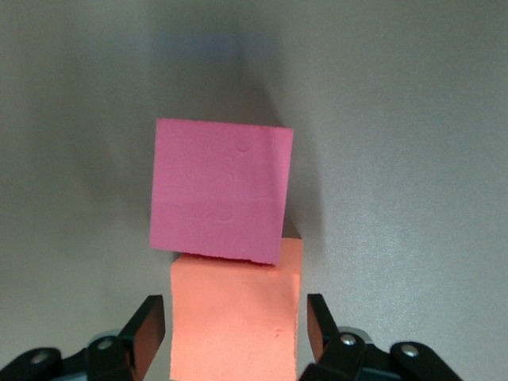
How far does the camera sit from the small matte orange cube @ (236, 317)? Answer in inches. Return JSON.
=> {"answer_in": 5.5}
